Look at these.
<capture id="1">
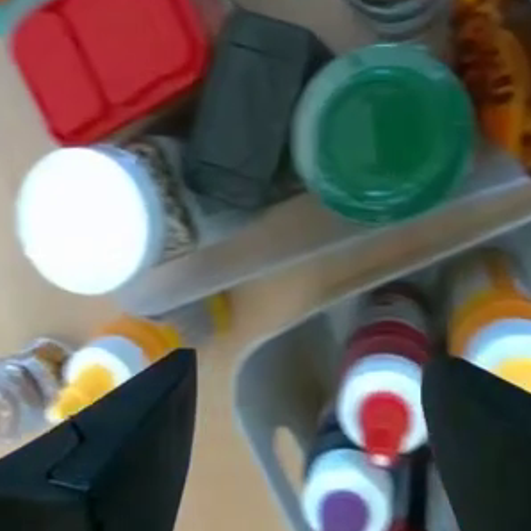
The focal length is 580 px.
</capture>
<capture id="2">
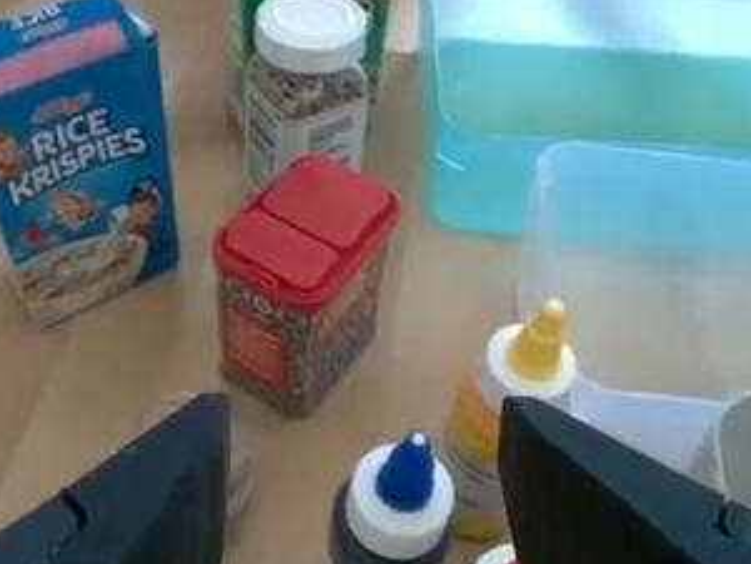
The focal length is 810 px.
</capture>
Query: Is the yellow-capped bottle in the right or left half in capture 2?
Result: right
